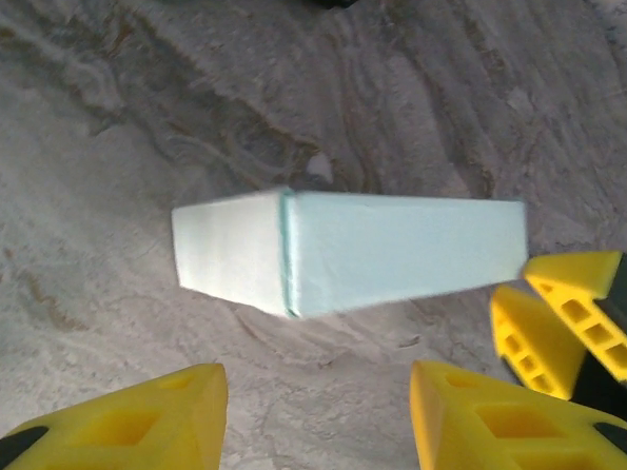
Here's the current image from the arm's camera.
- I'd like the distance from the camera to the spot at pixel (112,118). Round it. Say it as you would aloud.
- Twenty centimetres.
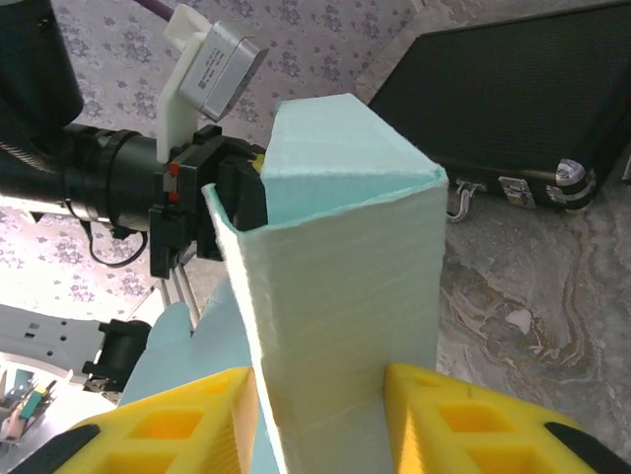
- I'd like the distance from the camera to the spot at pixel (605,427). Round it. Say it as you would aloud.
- Twenty-five centimetres.
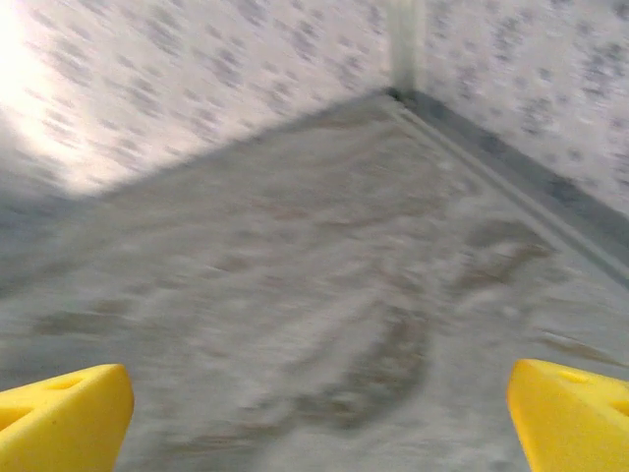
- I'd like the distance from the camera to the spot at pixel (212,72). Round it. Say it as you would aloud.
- Fifty-two centimetres.
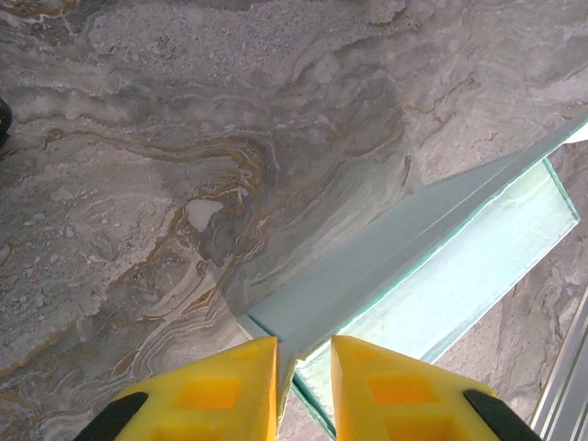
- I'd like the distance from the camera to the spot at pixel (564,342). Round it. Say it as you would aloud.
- Twenty-nine centimetres.
